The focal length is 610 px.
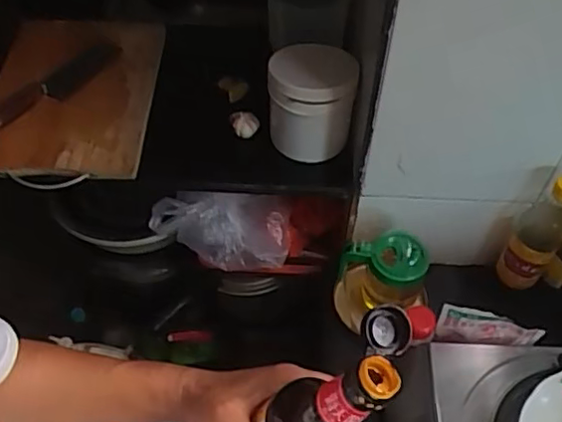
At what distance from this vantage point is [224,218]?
3.243 feet

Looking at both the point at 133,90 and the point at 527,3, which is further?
the point at 133,90

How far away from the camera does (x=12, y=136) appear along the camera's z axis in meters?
0.945

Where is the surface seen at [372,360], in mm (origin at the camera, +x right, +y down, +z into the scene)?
(56, 92, 373)

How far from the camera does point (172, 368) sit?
48.9 centimetres

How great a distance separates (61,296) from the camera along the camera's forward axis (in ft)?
4.751

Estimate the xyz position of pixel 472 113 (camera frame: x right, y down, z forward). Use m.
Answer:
(0.257, -0.130, 0.808)

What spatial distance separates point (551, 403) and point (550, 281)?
0.818 feet

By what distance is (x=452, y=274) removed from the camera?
100.9 centimetres

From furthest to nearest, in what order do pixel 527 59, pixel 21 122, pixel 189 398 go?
1. pixel 21 122
2. pixel 527 59
3. pixel 189 398

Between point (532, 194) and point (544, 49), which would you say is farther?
point (532, 194)

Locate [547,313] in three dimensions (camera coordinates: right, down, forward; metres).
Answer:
(0.431, 0.165, 0.970)

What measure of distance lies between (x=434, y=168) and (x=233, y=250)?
0.359 m

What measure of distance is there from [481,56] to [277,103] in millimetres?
285

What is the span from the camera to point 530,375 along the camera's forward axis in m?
0.766

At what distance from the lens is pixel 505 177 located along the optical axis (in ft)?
2.794

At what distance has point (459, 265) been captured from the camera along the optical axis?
3.303 ft

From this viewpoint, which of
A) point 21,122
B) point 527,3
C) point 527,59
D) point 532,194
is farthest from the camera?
point 21,122

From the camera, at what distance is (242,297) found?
1.230m

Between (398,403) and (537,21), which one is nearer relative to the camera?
(537,21)

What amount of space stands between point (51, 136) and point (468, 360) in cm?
69.8

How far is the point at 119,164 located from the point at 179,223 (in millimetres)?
164

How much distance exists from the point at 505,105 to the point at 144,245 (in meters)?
0.647
